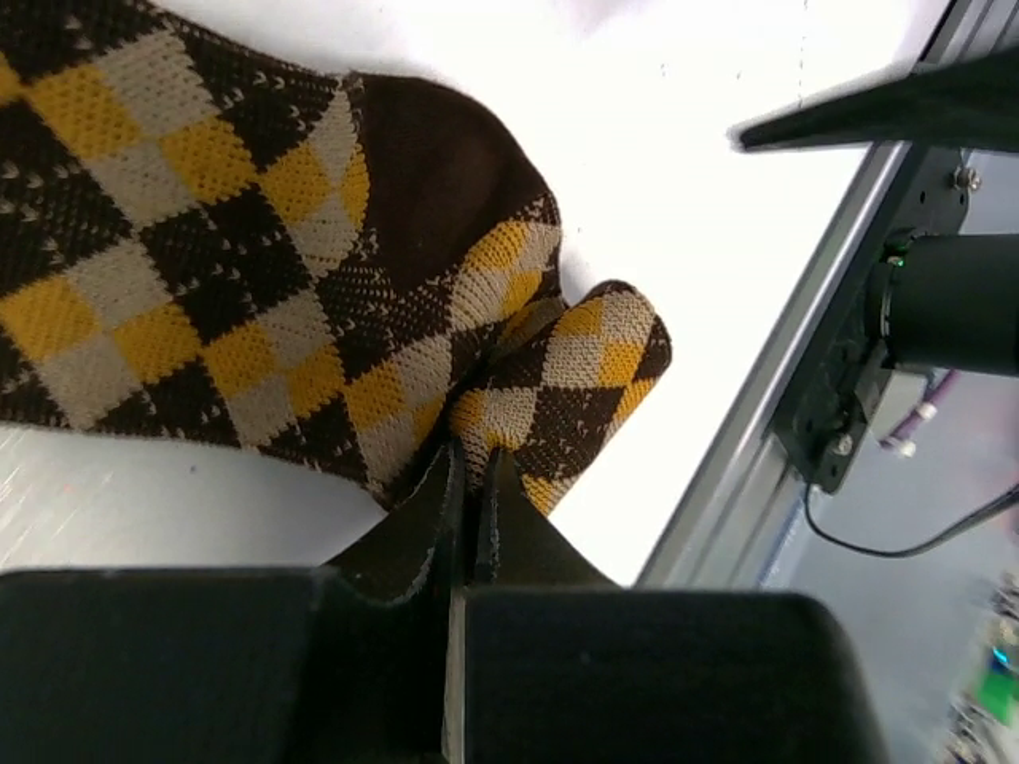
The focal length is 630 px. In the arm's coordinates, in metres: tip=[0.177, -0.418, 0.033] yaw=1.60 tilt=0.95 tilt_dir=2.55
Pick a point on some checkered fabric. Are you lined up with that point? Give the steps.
Checkered fabric: at (266, 255)
Spot straight below the gripper: (430, 440)
Gap right in the image ≈ -0.047 m
Gap up in the image ≈ 0.046 m
Image right, in the arm's axes = (cos(yaw), sin(yaw)) = (cos(1.60), sin(1.60)) = (-0.029, 1.000)
Image up, in the arm's axes = (-sin(yaw), cos(yaw)) = (-1.000, -0.029)
Move = gap right × image right + gap up × image up = -0.047 × (-0.029, 1.000) + 0.046 × (-1.000, -0.029) = (-0.045, -0.048) m
New position = tip + move = (0.177, -0.418) + (-0.045, -0.048) = (0.132, -0.466) m
Length of the move = √((-0.045)² + (-0.048)²) = 0.066 m
Lined up (within 0.02 m)? 0.066 ≥ 0.02, so no
